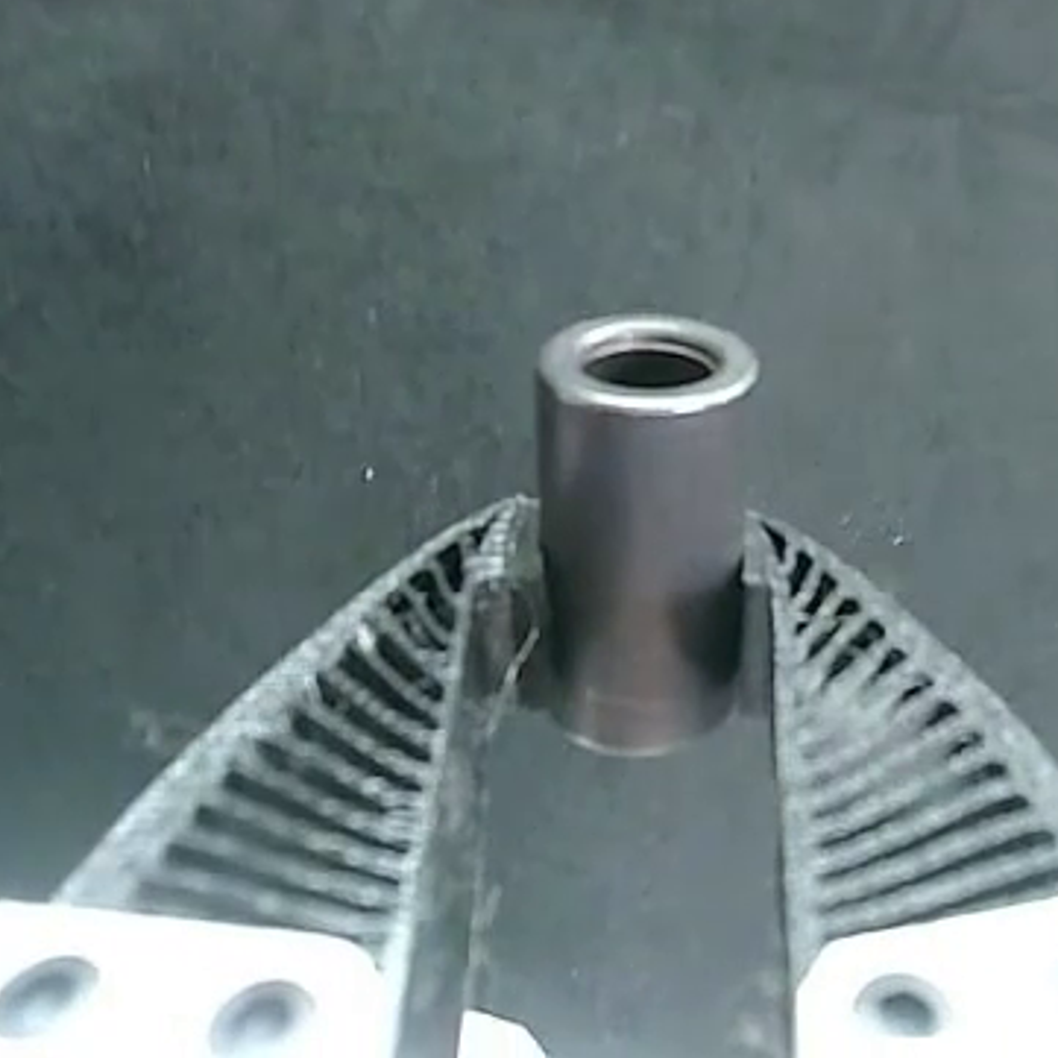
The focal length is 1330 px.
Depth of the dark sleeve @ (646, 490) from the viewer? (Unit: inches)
about 4.7in
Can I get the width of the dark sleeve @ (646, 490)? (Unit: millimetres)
about 19mm
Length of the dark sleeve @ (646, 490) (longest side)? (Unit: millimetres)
about 43mm
